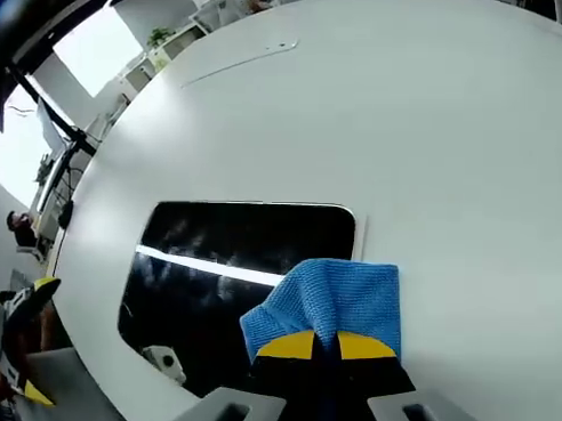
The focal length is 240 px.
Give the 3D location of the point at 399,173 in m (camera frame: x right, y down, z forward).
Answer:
(0.085, -0.028, 0.159)

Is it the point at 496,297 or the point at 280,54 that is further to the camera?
the point at 280,54

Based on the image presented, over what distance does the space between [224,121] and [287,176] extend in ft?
0.485

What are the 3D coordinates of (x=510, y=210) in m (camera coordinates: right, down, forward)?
(0.158, -0.003, 0.110)

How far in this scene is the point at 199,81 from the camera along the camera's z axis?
43.8 cm

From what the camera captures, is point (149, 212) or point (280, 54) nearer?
point (149, 212)

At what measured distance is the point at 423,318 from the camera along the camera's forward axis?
0.357 ft

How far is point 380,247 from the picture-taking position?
139 millimetres

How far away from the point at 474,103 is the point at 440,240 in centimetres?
16.0

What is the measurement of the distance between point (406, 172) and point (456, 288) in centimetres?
9.0

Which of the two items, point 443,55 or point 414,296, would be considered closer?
point 414,296

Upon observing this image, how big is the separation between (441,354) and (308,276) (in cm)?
9.1

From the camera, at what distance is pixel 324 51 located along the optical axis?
0.987 ft

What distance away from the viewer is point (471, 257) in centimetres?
11.1

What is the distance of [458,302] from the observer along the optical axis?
0.103 meters

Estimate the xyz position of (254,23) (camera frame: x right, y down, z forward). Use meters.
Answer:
(-0.113, -0.622, 0.617)

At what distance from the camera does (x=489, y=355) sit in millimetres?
79

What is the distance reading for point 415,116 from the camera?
7.06 inches

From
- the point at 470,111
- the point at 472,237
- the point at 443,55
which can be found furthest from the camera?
the point at 443,55

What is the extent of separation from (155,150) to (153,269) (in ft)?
0.717

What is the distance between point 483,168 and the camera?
132 millimetres

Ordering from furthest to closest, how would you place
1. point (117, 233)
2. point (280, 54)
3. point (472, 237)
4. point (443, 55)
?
1. point (280, 54)
2. point (117, 233)
3. point (443, 55)
4. point (472, 237)

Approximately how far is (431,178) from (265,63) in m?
0.331
